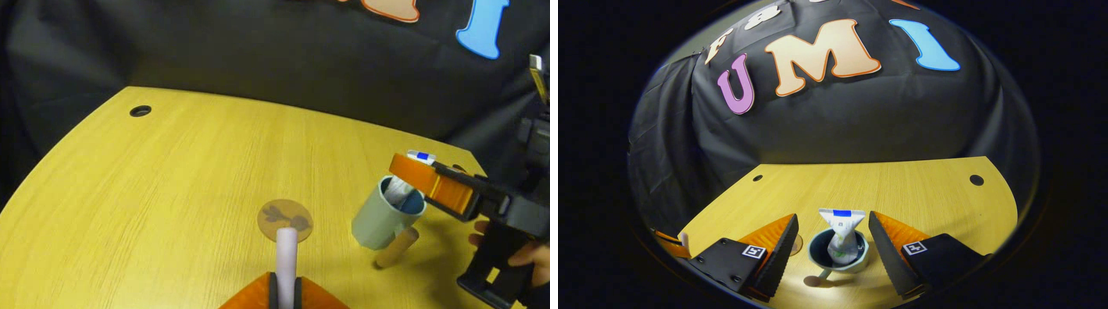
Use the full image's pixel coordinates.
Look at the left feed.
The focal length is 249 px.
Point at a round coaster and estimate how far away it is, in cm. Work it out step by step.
Location: (284, 219)
Edge pixels: (256, 219), (311, 221)
Size in pixels = sqrt((311 - 256)^2 + (221 - 219)^2) = 55 px
Actual size: about 8.7 cm
Distance from the camera = focal length * actual size / size in pixels = 249 * 8.7 / 55 = 39.4 cm
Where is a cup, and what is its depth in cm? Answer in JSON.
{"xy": [380, 221], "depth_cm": 33.0}
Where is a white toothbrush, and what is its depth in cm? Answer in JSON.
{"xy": [287, 254], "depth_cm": 13.7}
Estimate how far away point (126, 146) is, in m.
0.418
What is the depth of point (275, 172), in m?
0.461
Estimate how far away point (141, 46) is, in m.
0.472
